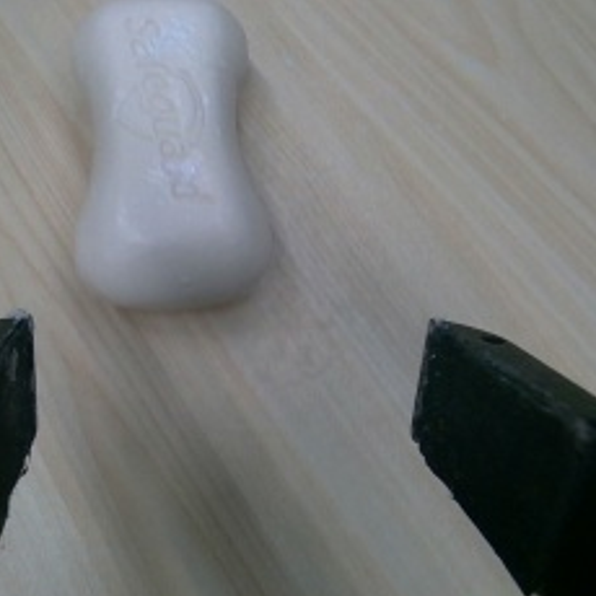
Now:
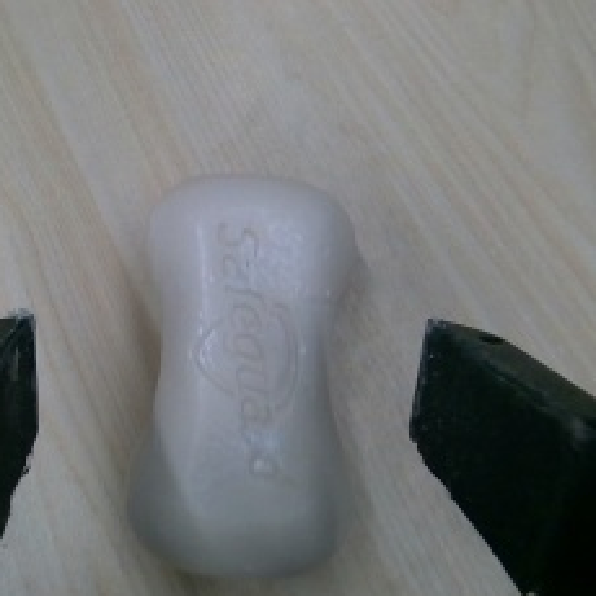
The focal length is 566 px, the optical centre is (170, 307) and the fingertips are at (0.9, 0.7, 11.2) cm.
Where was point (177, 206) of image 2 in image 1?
[91, 19]
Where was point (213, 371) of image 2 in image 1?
[133, 125]
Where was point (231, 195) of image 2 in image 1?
[133, 0]
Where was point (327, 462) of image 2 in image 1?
[241, 188]
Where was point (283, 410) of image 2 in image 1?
[195, 146]
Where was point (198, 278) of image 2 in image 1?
[112, 60]
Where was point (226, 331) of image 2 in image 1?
[141, 95]
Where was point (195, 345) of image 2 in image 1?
[116, 109]
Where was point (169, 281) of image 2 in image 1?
[91, 74]
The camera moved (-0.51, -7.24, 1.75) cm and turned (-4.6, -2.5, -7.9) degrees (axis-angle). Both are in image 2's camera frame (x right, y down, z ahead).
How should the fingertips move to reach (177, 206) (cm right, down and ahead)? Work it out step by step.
In image 1: (91, 19)
Lens distortion: small
With the camera's turn undone = (91, 19) rotated by (4.6, 2.5, 7.9) degrees = (158, -46)
Disparity in y = -46 - 206 = -252 px
Pixels from centre = -46 - 307 = -353 px
Depth = (focal length * move down - pixels from centre * move ahead) / disparity = (566 * (-7.24) - (-353) * 1.75) / (-252) = (-4097.84 - (-617.75)) / (-252) = -3480.09 / (-252) = 13.8 cm
Right of the camera = (x - centre x) * depth / focal length = (177 - 170) * 13.8 / 566 = 0.2 cm
Down from the camera = (y - centre y) * depth / focal length = (206 - 307) * 13.8 / 566 = -2.5 cm
From the fingertips = (right, down, depth) - fingertips = (0.2, -2.5, 13.8) - (0.9, 0.7, 11.2) = (-0.7, -3.2, 2.6) cm
Would closing now pinch that exact spot? no
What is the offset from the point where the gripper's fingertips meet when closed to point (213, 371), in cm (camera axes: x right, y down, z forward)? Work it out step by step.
In image 1: (133, 125)
Lens distortion: small
With the camera's turn undone = (133, 125) rotated by (4.6, 2.5, 7.9) degrees = (186, 72)
Disparity in y = 72 - 371 = -299 px
Pixels from centre = 72 - 307 = -235 px
Depth = (focal length * move down - pixels from centre * move ahead) / disparity = (566 * (-7.24) - (-235) * 1.75) / (-299) = (-4097.84 - (-411.25)) / (-299) = -3686.59 / (-299) = 12.3 cm
Right of the camera = (x - centre x) * depth / focal length = (213 - 170) * 12.3 / 566 = 0.9 cm
Down from the camera = (y - centre y) * depth / focal length = (371 - 307) * 12.3 / 566 = 1.4 cm
From the fingertips = (right, down, depth) - fingertips = (0.9, 1.4, 12.3) - (0.9, 0.7, 11.2) = (0.0, 0.7, 1.1) cm
Would closing now pinch that exact spot? maybe
